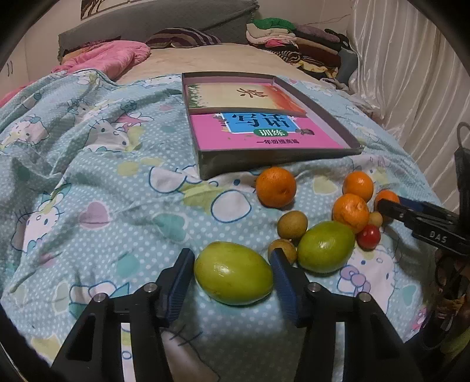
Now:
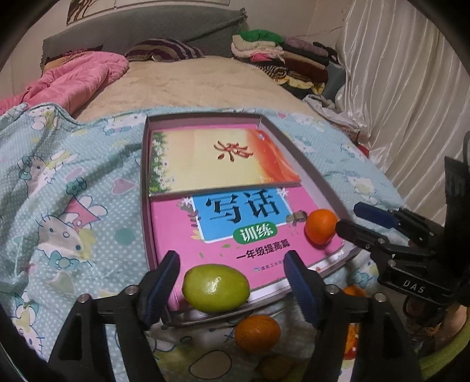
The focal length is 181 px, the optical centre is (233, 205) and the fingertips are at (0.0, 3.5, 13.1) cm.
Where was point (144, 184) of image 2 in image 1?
[185, 103]
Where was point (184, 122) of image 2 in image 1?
[212, 78]
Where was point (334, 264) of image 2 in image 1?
[337, 153]
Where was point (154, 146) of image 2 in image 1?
[190, 89]
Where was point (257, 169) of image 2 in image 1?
[271, 102]
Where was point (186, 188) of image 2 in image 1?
[217, 106]
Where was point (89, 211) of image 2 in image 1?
[138, 119]
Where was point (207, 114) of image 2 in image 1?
[230, 73]
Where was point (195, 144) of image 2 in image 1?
[222, 88]
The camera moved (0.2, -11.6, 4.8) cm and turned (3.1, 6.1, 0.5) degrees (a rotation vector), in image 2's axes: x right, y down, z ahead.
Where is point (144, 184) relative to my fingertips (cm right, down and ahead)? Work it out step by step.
Match in image 1: (185, 103)
Lens distortion: too large to triangulate
Depth by eye ≈ 17.6 cm
Right of the camera ≈ -9.6 cm
Down from the camera ≈ -2.3 cm
Offset = (right, down, depth) - fingertips = (-9.6, -2.3, 17.6) - (0.0, 3.5, 13.1) = (-9.6, -5.8, 4.5) cm
Between the fingers? no
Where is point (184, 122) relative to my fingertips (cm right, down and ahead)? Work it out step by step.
Match in image 1: (212, 78)
Lens distortion: too large to triangulate
Depth by eye ≈ 28.5 cm
Right of the camera ≈ -8.5 cm
Down from the camera ≈ -14.6 cm
Offset = (right, down, depth) - fingertips = (-8.5, -14.6, 28.5) - (0.0, 3.5, 13.1) = (-8.5, -18.1, 15.4) cm
Between the fingers? no
